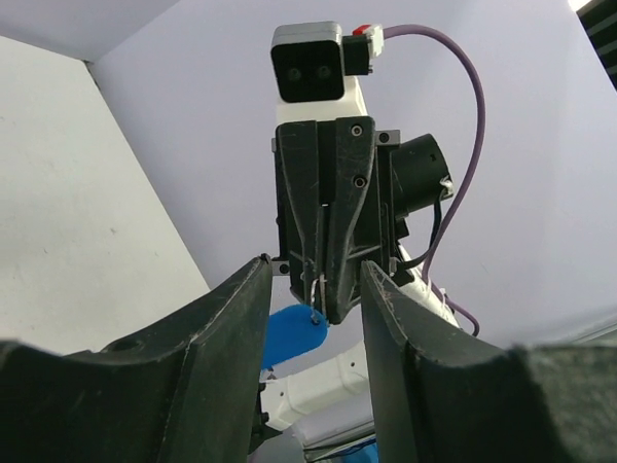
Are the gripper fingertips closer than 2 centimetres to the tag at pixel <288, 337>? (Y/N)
N.
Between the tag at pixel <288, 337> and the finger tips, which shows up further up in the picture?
The finger tips.
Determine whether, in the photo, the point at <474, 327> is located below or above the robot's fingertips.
Below.
